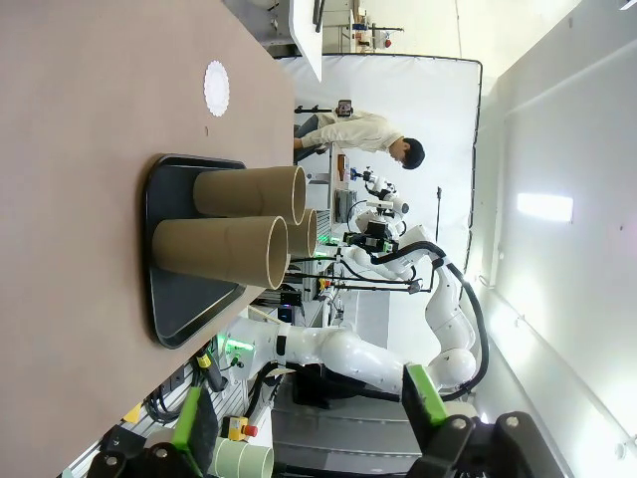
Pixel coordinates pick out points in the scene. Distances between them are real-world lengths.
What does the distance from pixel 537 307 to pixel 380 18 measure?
416.7cm

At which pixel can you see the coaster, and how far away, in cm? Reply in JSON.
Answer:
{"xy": [216, 88], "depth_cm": 55.5}

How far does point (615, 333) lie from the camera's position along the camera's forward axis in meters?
1.484

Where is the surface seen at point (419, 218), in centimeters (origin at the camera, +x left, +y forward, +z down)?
(-106.3, 347.7, -27.7)

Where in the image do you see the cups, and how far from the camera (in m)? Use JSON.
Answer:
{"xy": [222, 249], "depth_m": 0.392}

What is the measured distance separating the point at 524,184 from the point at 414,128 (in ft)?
3.929

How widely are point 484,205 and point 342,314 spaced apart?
2.215 m

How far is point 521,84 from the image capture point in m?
2.982

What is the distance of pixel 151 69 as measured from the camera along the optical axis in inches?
14.74

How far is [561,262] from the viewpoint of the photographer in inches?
88.08

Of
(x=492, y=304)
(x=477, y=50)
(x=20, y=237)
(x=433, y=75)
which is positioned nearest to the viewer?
(x=20, y=237)

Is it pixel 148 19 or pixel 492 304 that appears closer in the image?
pixel 148 19

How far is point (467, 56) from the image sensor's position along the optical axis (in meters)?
4.141

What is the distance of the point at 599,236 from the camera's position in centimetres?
176.3

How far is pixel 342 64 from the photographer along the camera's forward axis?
10.387 feet

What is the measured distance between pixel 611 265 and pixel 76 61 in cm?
242.3

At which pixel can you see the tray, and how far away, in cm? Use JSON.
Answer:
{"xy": [189, 310], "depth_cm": 52.2}

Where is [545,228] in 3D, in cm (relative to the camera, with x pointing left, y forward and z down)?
(-191.3, 253.3, -14.7)

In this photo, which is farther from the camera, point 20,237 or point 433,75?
point 433,75

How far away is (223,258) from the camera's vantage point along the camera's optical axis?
1.290ft
